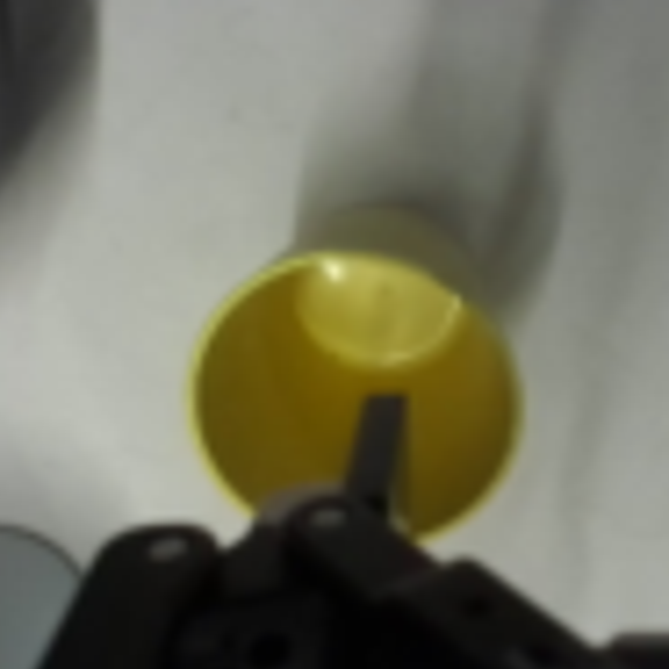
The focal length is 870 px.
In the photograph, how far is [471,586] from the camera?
3.46 inches

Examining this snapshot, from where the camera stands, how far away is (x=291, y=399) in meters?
0.258

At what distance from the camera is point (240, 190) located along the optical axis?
273 millimetres

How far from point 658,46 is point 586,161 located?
0.039 m

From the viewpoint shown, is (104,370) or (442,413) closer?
(442,413)

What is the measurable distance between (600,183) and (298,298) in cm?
9.9

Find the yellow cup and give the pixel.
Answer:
[356,392]

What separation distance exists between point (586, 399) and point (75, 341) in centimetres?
16.7

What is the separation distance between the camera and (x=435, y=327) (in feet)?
0.889

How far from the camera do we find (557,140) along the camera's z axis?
251 millimetres

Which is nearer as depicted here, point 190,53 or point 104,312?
point 190,53

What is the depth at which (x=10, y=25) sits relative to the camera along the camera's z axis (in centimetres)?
25.3

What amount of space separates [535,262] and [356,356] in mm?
64

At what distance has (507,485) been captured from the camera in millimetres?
296

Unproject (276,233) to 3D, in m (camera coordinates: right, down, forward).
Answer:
(-0.017, -0.032, 0.277)

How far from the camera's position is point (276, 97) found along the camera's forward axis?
0.261 meters

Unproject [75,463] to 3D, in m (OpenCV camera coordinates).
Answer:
(-0.085, 0.044, 0.318)

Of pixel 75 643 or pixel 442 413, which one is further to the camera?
pixel 442 413
